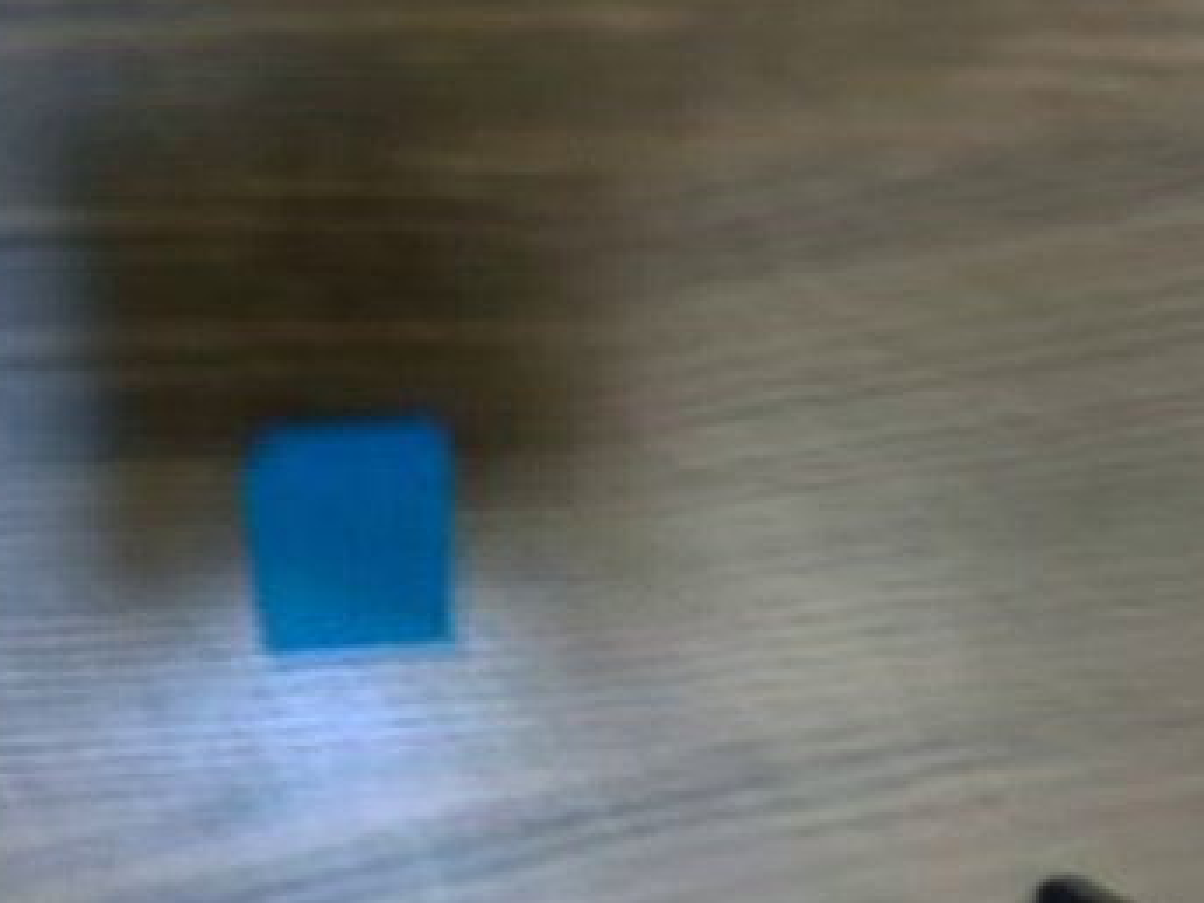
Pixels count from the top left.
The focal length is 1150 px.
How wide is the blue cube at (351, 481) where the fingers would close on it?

The blue cube at (351, 481) is roughly 24 mm across.

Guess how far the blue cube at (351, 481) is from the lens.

The photo places the blue cube at (351, 481) at a depth of 138 mm.

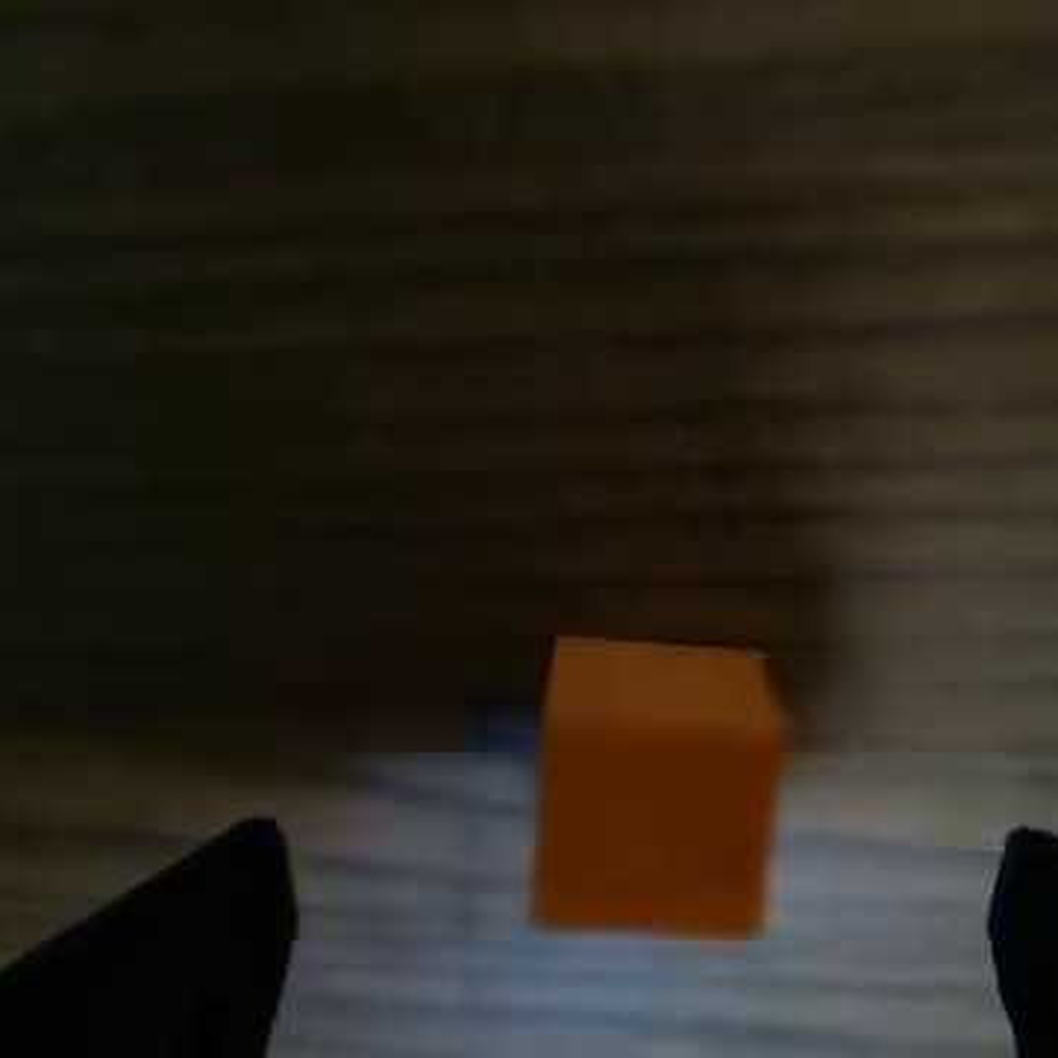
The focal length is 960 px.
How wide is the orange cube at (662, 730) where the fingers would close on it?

The orange cube at (662, 730) is roughly 26 mm across.

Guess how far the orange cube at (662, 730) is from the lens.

The photo places the orange cube at (662, 730) at a depth of 101 mm.

